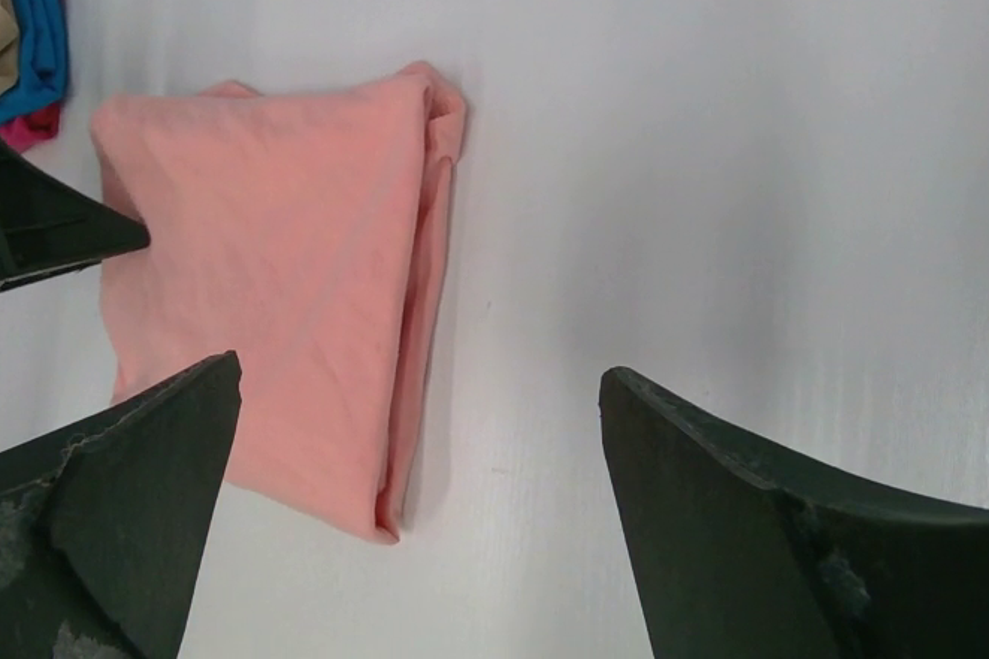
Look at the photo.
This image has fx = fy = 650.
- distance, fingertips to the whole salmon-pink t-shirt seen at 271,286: 0.213m.
